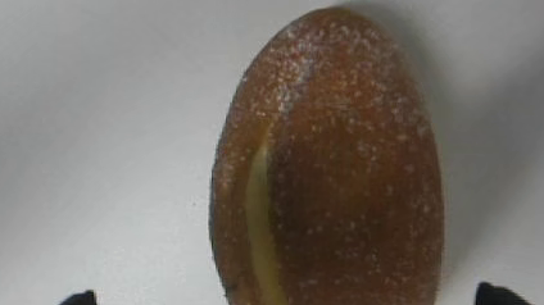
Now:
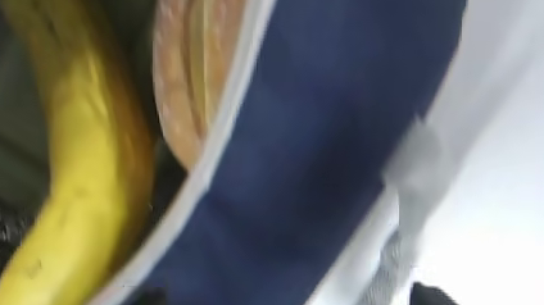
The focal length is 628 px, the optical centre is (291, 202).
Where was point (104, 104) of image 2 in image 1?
out of view
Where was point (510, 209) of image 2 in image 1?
out of view
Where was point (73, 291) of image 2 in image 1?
out of view
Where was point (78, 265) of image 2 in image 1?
out of view
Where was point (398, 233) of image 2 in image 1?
out of view
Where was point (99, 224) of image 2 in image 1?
out of view
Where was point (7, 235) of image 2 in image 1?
out of view
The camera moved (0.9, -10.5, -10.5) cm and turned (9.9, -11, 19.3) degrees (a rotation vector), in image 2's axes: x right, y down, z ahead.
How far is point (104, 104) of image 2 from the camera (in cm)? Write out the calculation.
Same point in image 1: out of view, so can't triangulate
Depth ≈ 23.5 cm
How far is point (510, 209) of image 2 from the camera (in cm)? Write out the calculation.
Same point in image 1: out of view, so can't triangulate
Depth ≈ 29.6 cm
